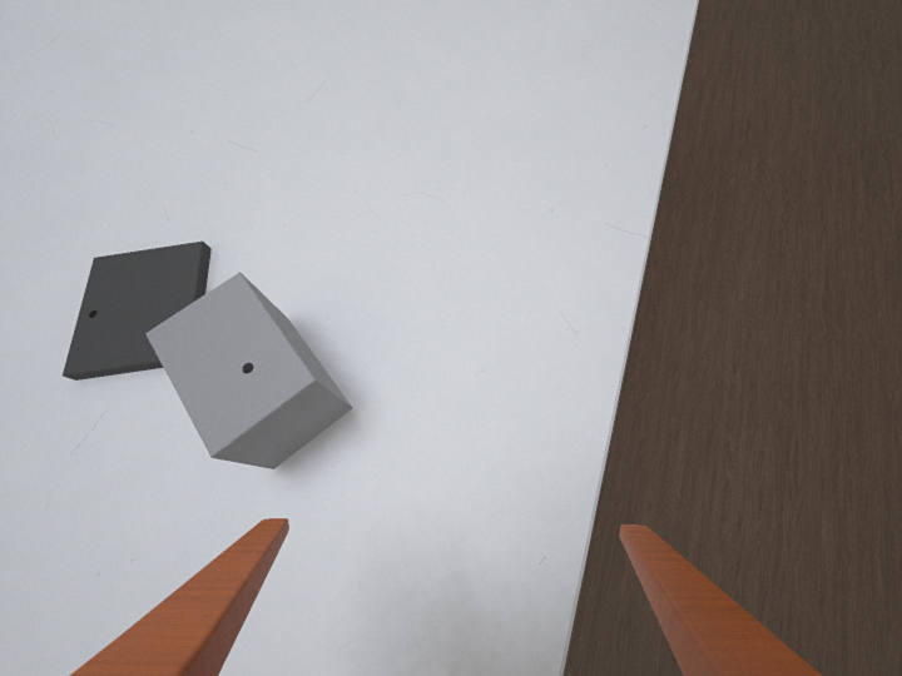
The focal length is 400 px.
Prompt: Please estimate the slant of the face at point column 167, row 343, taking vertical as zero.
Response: approx. 90 deg

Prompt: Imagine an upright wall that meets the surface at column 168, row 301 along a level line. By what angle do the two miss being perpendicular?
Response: approx. 0 deg

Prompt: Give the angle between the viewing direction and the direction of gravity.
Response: approx. 23 deg

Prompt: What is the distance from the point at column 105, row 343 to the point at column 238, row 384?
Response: approx. 13 cm

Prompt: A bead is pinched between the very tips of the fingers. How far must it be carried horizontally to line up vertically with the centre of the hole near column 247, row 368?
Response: approx. 11 cm

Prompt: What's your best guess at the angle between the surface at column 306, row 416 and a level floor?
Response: approx. 90 deg

